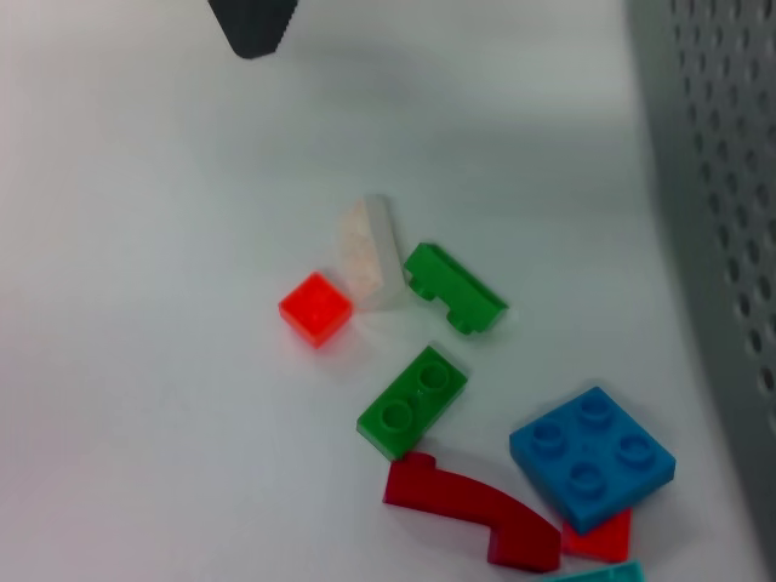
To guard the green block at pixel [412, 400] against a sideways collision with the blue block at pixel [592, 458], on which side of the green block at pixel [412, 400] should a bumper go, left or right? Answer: Right
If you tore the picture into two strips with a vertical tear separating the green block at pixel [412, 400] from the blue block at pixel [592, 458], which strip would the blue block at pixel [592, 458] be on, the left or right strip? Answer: Right
